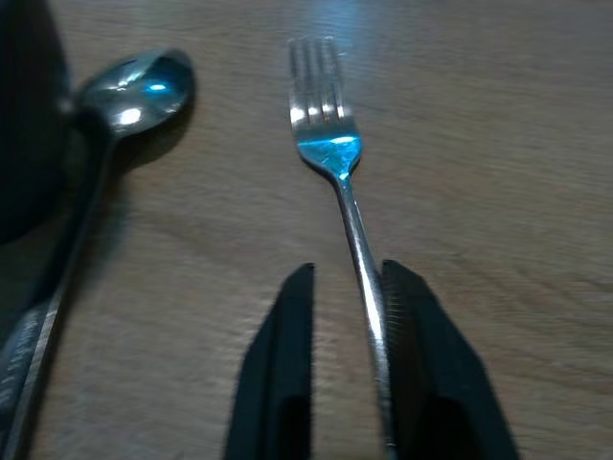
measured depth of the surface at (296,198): 12.6 cm.
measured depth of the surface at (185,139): 13.5 cm.
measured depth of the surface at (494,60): 15.9 cm.
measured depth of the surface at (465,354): 7.1 cm.
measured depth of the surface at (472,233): 12.1 cm.
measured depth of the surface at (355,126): 13.8 cm.
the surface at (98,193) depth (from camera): 12.8 cm.
